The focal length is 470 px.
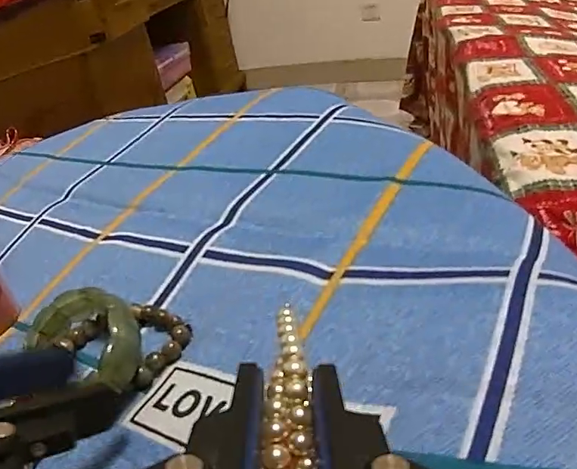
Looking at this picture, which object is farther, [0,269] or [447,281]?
[0,269]

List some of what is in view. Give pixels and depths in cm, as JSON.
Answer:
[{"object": "blue checked cloth", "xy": [371, 229], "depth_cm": 21.9}]

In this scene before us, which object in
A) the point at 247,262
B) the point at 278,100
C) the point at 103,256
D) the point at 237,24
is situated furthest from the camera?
the point at 237,24

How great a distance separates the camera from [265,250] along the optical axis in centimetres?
22.5

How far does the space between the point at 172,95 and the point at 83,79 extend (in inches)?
21.30

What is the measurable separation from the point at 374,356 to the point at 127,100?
1.28m

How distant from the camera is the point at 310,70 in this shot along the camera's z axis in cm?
217.5

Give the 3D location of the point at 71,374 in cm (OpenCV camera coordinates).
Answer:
(-8.6, 5.4, 16.4)

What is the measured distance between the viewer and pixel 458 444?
0.12 meters

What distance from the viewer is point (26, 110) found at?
3.918 feet

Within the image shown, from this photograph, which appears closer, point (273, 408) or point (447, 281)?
point (273, 408)

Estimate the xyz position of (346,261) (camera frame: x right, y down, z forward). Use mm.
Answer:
(26, 12, 205)

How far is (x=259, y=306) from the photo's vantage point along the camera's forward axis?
196mm

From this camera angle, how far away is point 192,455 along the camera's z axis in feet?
0.26

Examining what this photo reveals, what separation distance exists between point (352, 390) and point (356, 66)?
217.3 centimetres

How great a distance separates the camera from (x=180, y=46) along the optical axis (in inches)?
64.16

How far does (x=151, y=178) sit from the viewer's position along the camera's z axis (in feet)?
1.04

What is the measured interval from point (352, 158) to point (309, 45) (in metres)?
2.03
